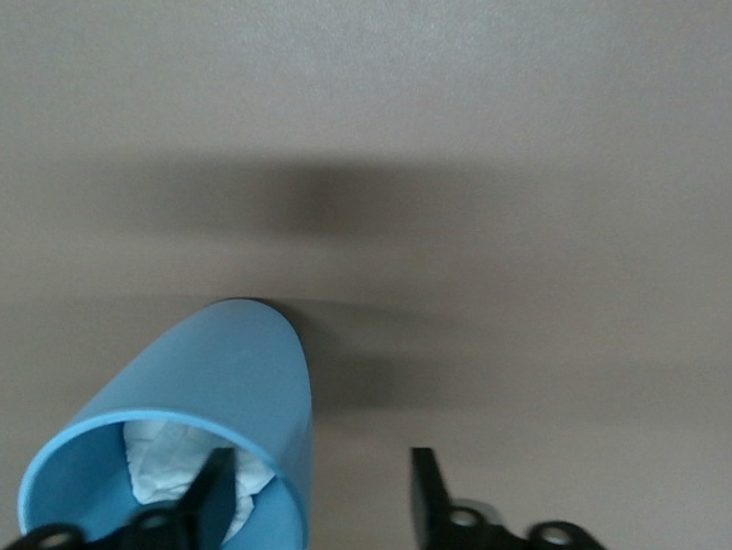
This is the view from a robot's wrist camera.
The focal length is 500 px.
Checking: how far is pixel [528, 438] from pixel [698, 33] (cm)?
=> 19.0 cm
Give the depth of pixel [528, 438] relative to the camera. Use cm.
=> 25.2 cm
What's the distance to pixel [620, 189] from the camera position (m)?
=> 0.210 m
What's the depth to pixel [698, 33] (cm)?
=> 19.0 cm
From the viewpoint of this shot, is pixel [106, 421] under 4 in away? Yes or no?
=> no
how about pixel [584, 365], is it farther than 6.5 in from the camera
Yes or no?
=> yes
